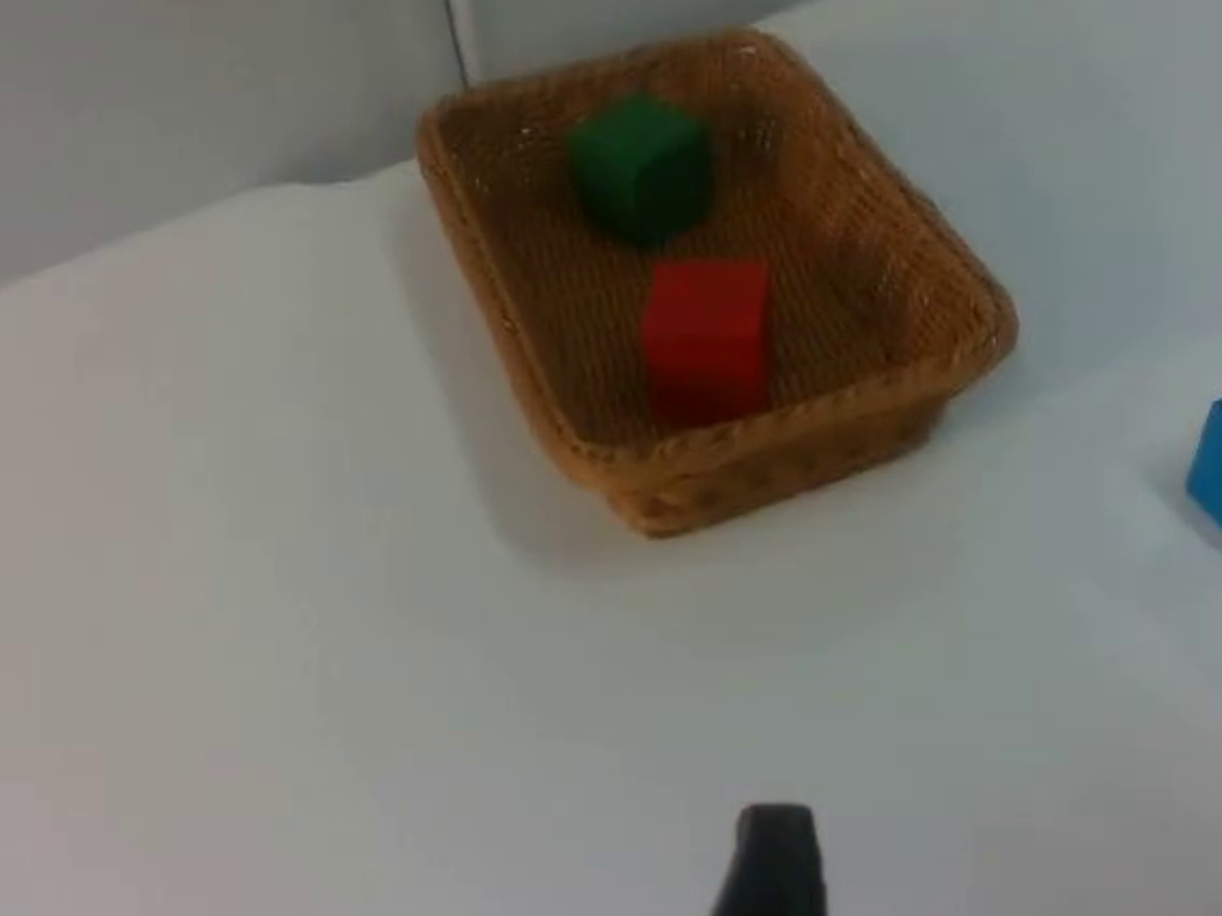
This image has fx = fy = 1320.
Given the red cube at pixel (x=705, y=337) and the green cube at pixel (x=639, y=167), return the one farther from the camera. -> The green cube
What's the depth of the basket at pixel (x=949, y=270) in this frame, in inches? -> 21.4 inches
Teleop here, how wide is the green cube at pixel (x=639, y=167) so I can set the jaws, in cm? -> 7.2 centimeters
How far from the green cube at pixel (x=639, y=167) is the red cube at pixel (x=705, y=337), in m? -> 0.132 meters
